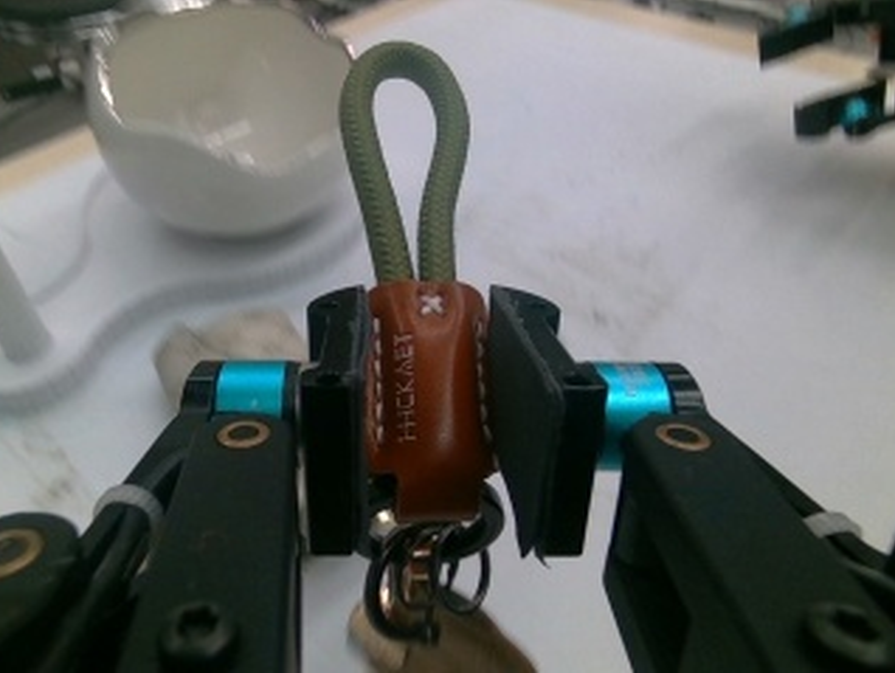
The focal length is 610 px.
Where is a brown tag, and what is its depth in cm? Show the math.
Pixel: (426, 392)
Edges: (429, 282), (429, 519)
Size in the image = 519 - 282 = 237 px
Physical size ≈ 4.0 cm
Depth = focal length · physical size / size in the image = 610 · 4.0 / 237 = 10.3 cm
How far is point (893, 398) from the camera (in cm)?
26.8
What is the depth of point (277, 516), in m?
0.060
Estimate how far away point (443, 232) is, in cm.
12.2
